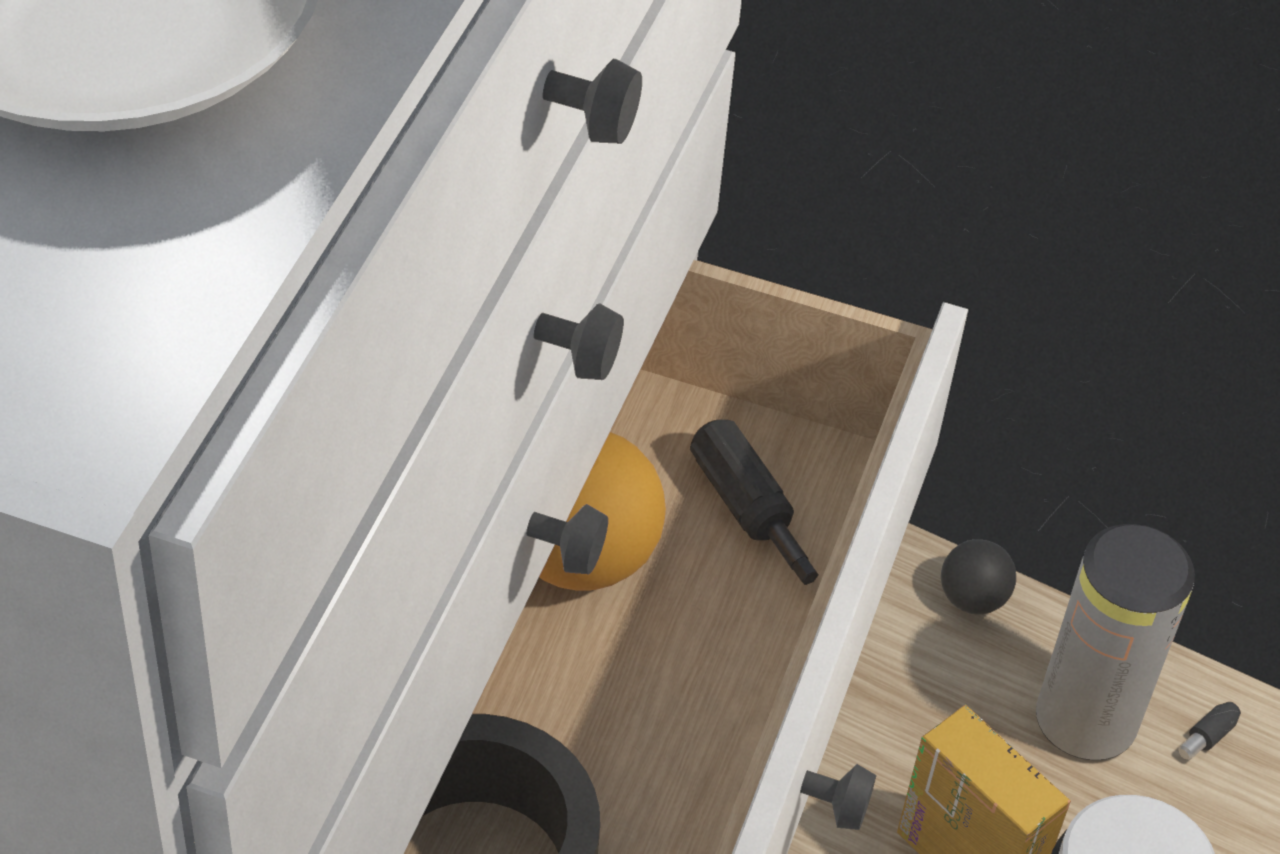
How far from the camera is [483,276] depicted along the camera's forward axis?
30.57 inches

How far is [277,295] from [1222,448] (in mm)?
1959

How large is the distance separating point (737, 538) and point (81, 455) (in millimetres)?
599

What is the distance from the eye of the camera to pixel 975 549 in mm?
1277

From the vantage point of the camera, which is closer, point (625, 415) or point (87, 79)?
point (87, 79)

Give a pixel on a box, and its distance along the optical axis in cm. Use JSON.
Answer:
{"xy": [978, 794], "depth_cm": 112.6}

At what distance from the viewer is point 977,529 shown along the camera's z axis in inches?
93.65

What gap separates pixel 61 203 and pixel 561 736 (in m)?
0.491

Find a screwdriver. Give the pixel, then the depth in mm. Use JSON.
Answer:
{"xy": [749, 490], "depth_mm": 1147}

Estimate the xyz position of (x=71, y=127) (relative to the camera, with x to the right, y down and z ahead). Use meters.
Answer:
(-0.149, -0.078, 0.638)

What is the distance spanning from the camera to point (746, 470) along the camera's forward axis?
1155 millimetres

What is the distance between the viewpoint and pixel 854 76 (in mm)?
2811

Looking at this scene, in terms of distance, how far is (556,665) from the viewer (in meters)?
1.106

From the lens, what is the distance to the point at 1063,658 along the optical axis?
3.939 ft

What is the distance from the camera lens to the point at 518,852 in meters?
1.041

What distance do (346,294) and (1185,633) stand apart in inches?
70.02

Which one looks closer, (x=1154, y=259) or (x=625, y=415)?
(x=625, y=415)

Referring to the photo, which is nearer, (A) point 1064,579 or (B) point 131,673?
(B) point 131,673

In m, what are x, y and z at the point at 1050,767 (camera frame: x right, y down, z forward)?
(0.208, 0.173, 1.237)
